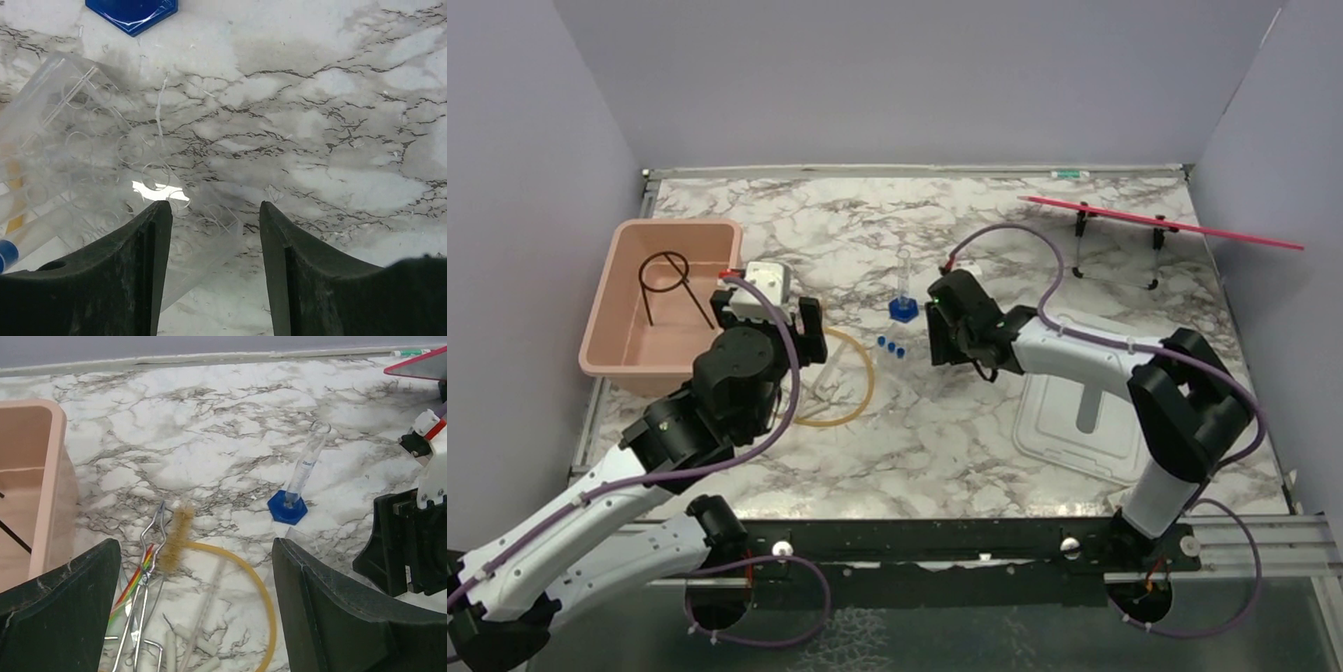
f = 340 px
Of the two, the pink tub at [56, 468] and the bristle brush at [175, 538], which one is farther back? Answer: bristle brush
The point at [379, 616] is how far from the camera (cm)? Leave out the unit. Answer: 6.6
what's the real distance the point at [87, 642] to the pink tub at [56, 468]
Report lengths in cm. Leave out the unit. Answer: 26.8
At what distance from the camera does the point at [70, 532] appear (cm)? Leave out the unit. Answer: 41.9
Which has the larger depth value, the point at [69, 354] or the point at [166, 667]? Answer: point at [69, 354]
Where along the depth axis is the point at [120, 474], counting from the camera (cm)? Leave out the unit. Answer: 50.3
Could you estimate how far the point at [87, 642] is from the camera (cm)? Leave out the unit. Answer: 10.6
